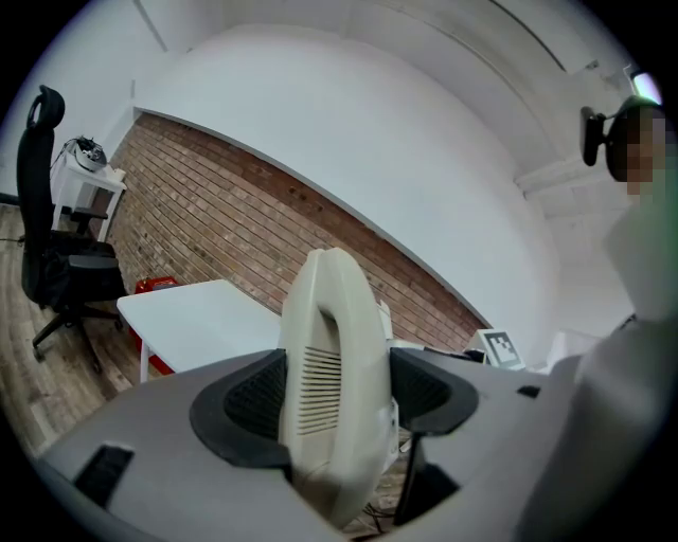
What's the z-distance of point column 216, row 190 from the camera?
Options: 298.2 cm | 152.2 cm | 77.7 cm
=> 77.7 cm
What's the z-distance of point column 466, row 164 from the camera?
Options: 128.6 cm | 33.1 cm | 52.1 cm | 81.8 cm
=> 81.8 cm
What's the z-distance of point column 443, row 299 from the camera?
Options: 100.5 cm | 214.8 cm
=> 100.5 cm
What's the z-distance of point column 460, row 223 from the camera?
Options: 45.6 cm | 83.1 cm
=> 83.1 cm
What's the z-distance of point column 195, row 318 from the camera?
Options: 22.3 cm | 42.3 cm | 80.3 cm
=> 42.3 cm
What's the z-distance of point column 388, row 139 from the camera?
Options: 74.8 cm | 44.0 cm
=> 74.8 cm
